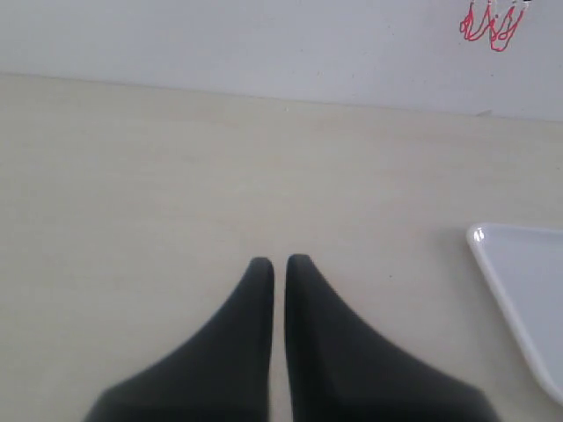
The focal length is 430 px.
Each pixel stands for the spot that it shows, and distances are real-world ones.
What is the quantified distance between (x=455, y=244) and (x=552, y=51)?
0.387 meters

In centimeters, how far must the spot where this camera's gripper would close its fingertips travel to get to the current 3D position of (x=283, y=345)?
21.4

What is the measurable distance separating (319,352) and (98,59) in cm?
66.2

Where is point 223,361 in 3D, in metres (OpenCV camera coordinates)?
(-0.009, 0.026, 0.066)

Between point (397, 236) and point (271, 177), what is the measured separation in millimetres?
154

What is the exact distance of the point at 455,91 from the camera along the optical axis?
0.660 m

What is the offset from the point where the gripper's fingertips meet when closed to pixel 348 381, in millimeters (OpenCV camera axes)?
(8, -6, -61)

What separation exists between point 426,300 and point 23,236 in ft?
1.135

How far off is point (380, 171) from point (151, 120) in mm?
307

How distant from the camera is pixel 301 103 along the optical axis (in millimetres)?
672

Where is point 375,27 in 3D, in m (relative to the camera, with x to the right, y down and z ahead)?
(0.132, -0.226, 0.602)

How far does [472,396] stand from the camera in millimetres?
54

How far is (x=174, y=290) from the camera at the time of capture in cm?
34.4

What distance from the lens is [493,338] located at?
0.335m

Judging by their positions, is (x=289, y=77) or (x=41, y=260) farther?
(x=289, y=77)

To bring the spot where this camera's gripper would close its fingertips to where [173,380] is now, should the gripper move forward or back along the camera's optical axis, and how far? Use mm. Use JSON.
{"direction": "back", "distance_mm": 60}

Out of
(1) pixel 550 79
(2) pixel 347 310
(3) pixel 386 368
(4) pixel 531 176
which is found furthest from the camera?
(1) pixel 550 79

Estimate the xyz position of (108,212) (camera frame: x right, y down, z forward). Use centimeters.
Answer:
(-16.3, 2.0, 41.5)

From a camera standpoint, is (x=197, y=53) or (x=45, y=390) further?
(x=197, y=53)

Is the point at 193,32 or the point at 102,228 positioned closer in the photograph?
the point at 102,228

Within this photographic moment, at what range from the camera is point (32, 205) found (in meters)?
0.413

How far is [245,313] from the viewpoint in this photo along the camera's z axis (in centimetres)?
8.4

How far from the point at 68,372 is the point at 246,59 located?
0.474 metres

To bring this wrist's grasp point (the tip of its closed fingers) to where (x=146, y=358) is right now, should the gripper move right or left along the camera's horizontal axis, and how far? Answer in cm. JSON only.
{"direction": "left", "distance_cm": 9.2}

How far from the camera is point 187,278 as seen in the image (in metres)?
0.356

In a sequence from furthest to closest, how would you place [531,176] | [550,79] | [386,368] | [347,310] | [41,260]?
[550,79]
[531,176]
[41,260]
[347,310]
[386,368]

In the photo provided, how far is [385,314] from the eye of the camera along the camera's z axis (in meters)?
0.345
